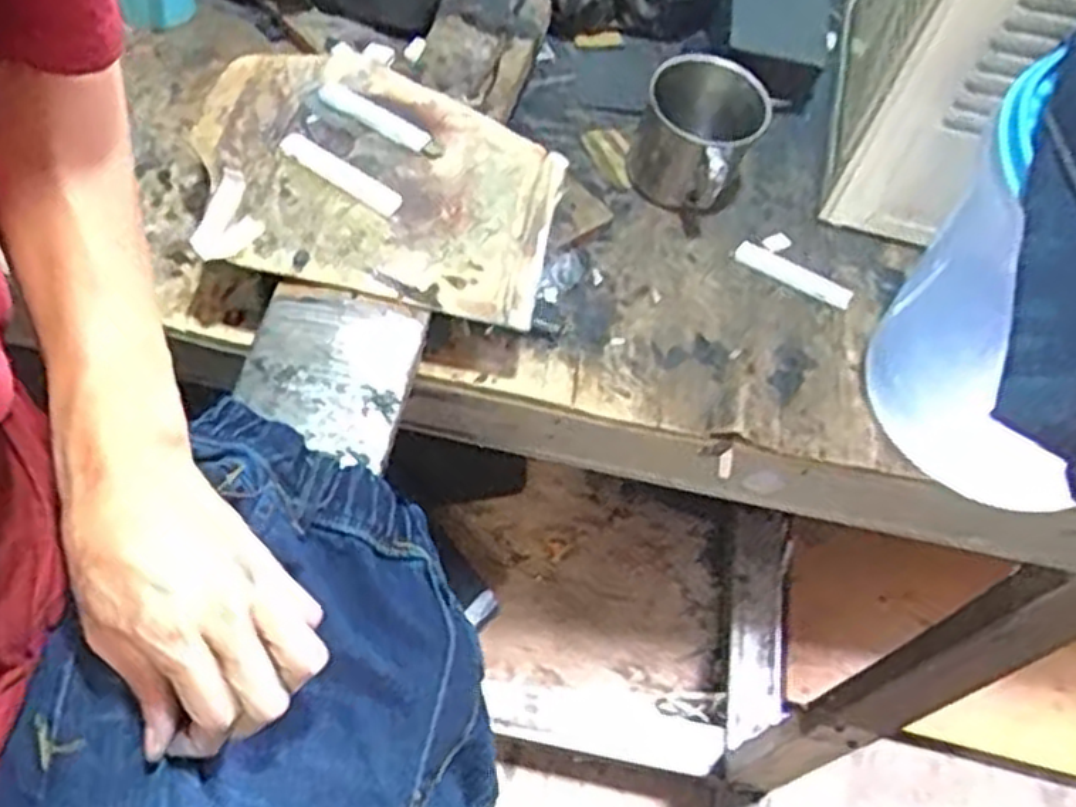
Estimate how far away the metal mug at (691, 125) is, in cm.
69.6
